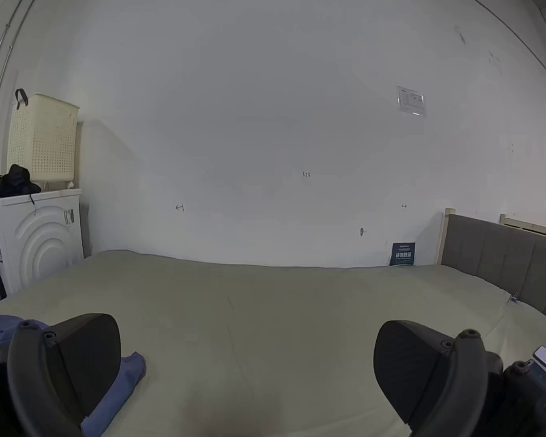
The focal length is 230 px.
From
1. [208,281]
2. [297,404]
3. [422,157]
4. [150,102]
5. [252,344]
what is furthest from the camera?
[422,157]

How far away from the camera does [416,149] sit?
1151mm

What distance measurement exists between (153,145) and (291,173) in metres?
0.736

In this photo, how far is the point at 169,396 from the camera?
1.020 ft

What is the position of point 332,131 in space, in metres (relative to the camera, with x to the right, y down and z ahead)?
(0.314, -0.449, 1.104)

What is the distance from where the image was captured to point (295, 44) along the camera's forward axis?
1.017 metres

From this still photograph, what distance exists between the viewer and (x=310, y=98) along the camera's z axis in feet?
3.513

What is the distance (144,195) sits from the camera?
108.0cm

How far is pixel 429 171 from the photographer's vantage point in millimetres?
1175

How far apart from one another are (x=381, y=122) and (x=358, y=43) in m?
0.514

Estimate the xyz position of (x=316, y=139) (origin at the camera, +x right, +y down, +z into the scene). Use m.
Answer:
(0.225, -0.397, 1.105)

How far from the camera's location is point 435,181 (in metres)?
1.186

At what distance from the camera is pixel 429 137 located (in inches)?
45.13

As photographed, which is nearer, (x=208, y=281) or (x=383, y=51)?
(x=208, y=281)

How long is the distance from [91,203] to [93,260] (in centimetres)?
40.4

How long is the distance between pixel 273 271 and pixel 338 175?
58.3cm

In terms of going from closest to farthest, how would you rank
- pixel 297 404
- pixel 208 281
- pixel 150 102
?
pixel 297 404, pixel 208 281, pixel 150 102

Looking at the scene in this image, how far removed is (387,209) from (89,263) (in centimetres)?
156.6

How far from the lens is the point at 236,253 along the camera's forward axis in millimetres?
1155

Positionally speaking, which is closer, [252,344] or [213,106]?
[252,344]

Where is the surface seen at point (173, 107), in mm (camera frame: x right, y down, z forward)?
(-513, -584, 1024)

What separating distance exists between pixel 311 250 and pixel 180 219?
0.699 metres

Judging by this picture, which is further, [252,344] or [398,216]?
[398,216]
